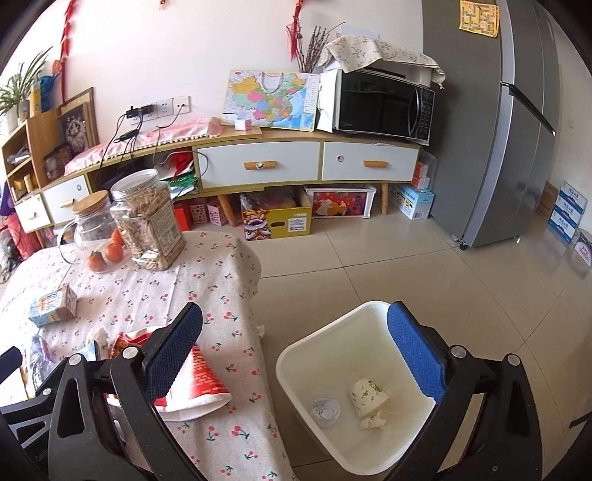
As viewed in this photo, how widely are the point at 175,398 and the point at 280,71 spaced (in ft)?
3.736

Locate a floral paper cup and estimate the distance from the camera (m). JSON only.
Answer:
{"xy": [367, 398], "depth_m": 0.399}

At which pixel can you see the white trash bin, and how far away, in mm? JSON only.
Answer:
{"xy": [318, 351], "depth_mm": 339}

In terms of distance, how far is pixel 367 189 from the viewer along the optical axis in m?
1.034

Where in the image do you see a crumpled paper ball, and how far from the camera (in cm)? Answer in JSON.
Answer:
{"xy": [326, 409], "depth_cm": 36.9}

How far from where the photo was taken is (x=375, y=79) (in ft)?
2.166

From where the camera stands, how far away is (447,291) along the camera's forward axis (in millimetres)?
719

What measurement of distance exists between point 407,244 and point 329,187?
442mm

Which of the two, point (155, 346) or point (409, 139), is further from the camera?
point (409, 139)

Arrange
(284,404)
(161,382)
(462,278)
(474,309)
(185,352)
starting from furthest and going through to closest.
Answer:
1. (462,278)
2. (474,309)
3. (284,404)
4. (185,352)
5. (161,382)

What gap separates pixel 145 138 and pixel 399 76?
1.093 meters

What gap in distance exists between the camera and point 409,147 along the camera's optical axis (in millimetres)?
894

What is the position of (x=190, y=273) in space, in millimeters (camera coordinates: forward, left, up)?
(334, 168, -51)

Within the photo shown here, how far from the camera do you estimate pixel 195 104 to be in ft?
2.842

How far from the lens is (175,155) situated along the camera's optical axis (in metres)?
0.835

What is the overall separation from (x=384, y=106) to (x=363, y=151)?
0.220 metres

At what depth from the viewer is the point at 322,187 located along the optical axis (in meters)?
1.015

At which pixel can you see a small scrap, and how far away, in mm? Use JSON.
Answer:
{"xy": [372, 422], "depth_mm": 370}

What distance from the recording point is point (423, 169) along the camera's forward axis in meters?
1.017

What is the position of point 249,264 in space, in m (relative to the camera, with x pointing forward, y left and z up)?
(0.501, 0.103, -0.052)

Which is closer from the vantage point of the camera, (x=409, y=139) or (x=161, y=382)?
(x=161, y=382)
